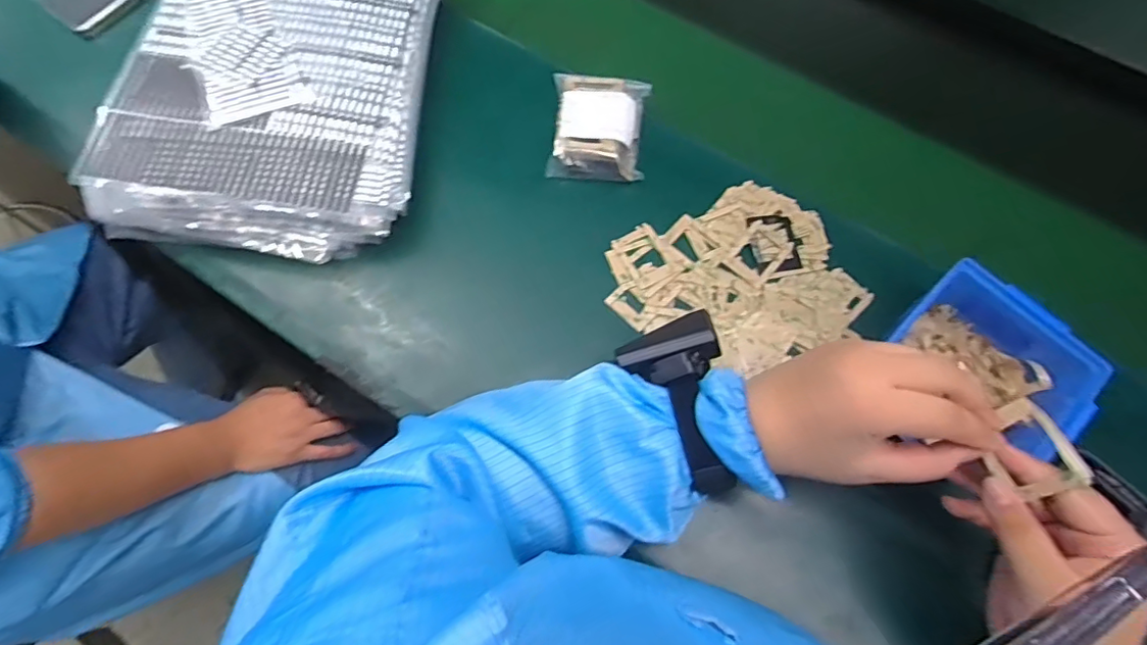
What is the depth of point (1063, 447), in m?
0.317
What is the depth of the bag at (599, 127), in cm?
52.8
